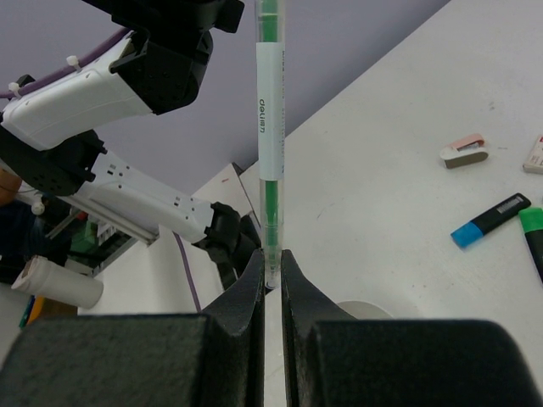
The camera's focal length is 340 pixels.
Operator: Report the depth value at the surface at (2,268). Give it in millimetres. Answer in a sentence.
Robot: Relative to the camera, the surface at (2,268) sits at a depth of 2215 mm.
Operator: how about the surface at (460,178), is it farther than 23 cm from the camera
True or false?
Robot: true
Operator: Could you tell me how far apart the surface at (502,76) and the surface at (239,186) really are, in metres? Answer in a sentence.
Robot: The vector from the surface at (502,76) to the surface at (239,186) has a length of 0.564 m.
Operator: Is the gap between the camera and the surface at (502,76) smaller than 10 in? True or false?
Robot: false
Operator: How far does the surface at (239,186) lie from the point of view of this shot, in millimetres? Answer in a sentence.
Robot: Seen from the camera, the surface at (239,186) lies at a depth of 809 mm.
